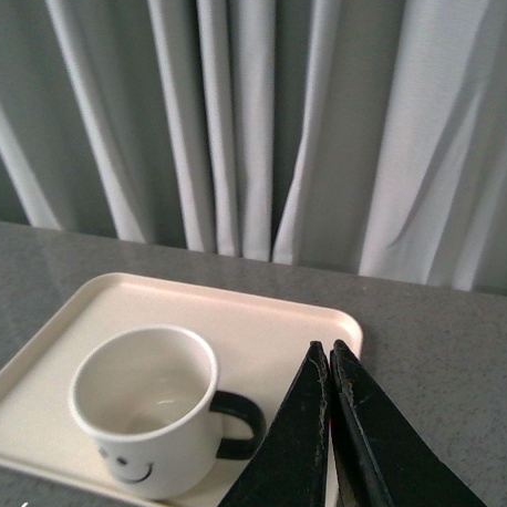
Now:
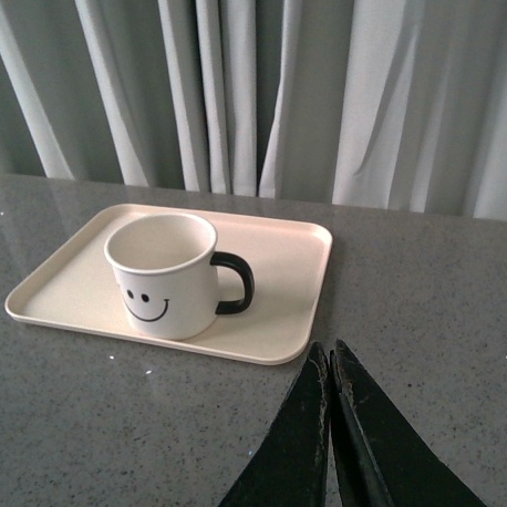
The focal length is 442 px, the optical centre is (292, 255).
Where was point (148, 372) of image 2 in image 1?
out of view
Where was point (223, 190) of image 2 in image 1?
[231, 253]
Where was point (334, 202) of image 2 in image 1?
[362, 272]
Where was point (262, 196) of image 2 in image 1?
[277, 262]
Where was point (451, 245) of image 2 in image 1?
[506, 341]
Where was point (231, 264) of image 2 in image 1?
[237, 412]
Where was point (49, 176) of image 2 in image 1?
[33, 225]
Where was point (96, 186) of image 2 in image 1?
[85, 240]
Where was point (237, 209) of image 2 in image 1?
[247, 280]
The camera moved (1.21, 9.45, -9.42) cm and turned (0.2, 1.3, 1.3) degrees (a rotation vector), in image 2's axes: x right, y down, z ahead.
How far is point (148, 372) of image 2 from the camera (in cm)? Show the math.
Match in image 1: out of view, so can't triangulate
Estimated depth ~ 37.2 cm
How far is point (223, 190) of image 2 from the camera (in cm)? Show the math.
Match in image 1: (231, 253)
Lens distortion: small
Corrected for the turn = (231, 253) rotated by (-0.2, -1.3, -1.3) degrees = (221, 256)
Shift in y = 256 - 190 = 66 px
Pixels from centre = 256 - 255 = 1 px
Depth = (focal length * move down - pixels from centre * move ahead) / shift = (442 * 9.45 - 1 * (-9.42)) / 66 = (4176.9 - (-9.42)) / 66 = 4186.32 / 66 = 63.4 cm
